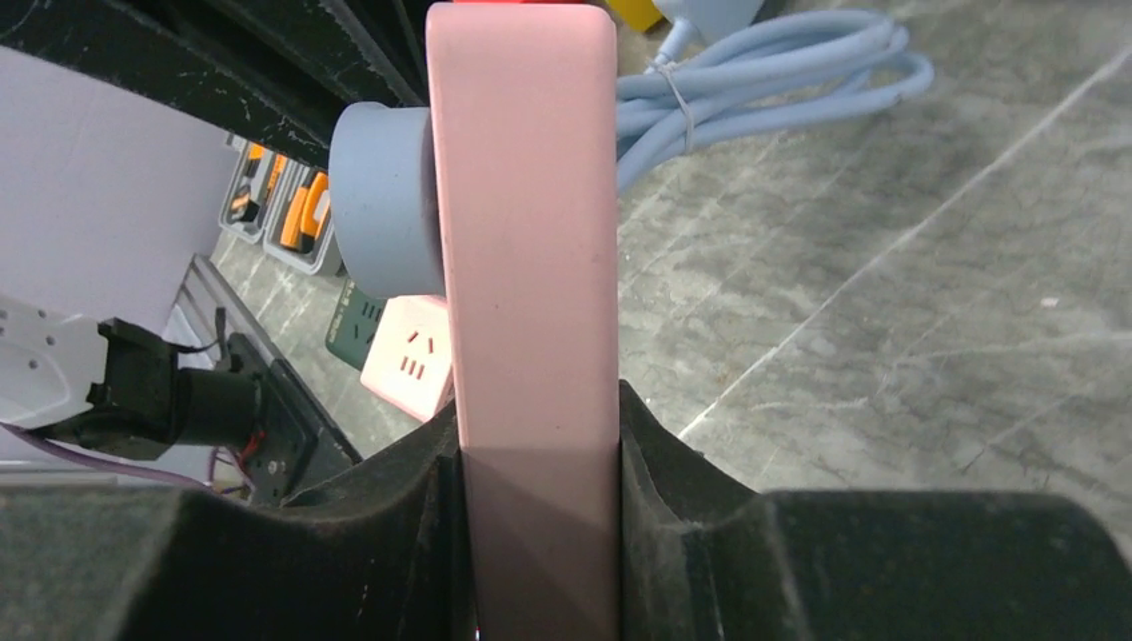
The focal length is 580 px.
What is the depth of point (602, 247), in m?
0.090
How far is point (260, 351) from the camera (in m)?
0.532
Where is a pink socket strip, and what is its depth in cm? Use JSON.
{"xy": [521, 59], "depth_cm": 8.2}
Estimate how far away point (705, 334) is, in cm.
26.6
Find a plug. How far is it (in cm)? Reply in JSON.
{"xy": [406, 373], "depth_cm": 29.3}
